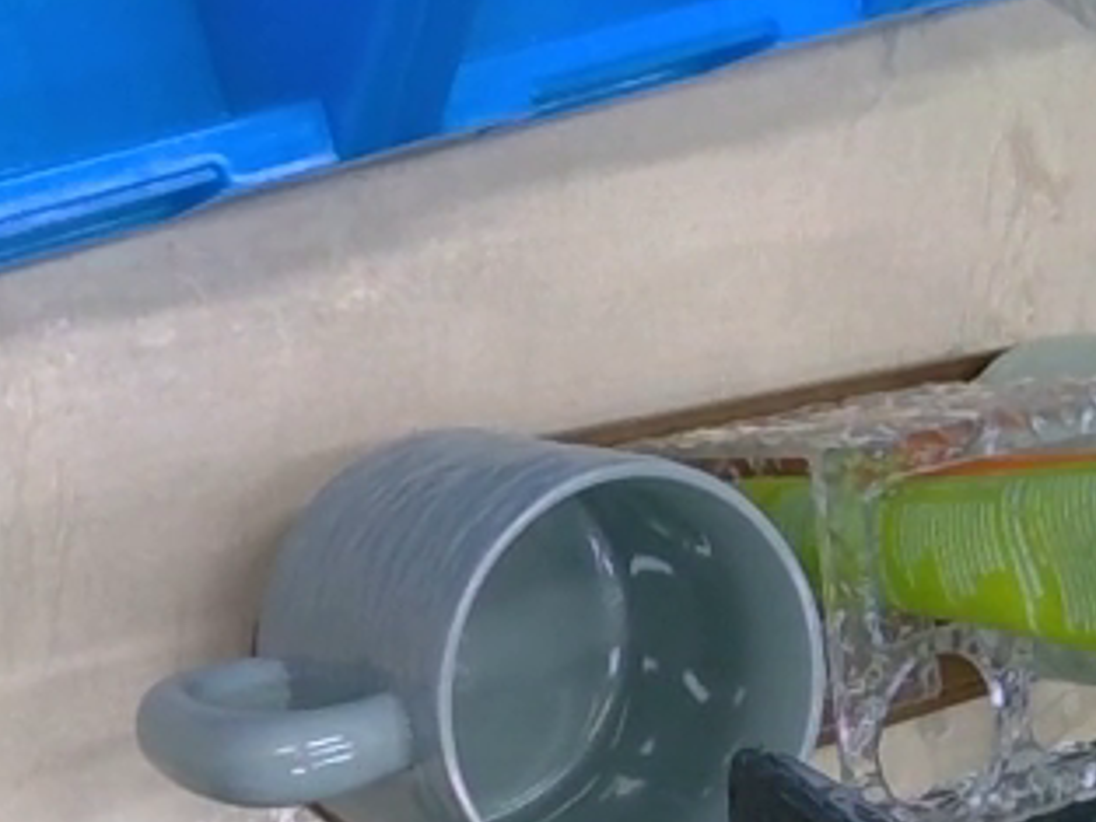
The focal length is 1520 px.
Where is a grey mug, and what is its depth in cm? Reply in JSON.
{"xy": [533, 648], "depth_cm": 37.4}
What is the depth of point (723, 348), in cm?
43.9
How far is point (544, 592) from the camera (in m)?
0.373
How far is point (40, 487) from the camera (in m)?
0.362
